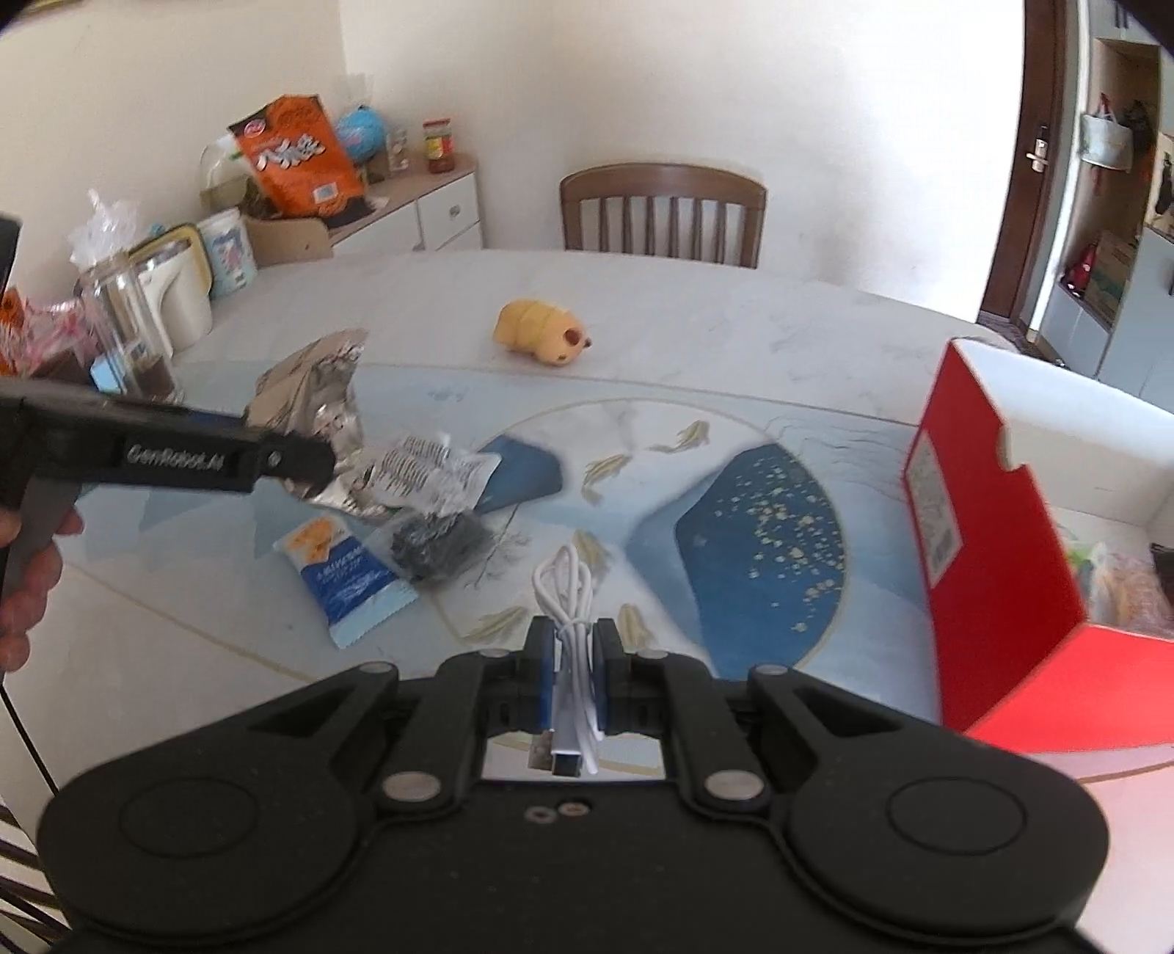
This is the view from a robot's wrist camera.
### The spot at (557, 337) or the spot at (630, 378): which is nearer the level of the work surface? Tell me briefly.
Of the spot at (557, 337) and the spot at (630, 378), the spot at (630, 378) is lower.

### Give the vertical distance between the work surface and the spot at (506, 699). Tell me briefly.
Relative to the work surface, the height of the spot at (506, 699) is 13.7 cm.

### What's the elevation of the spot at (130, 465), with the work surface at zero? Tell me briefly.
Measured up from the work surface, the spot at (130, 465) is at 16.0 cm.

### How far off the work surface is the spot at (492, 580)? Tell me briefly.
Relative to the work surface, the height of the spot at (492, 580) is 0.0 cm.

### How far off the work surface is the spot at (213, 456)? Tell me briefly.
Measured up from the work surface, the spot at (213, 456) is at 14.5 cm.

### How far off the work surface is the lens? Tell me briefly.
The lens's height over the work surface is 23.0 cm.

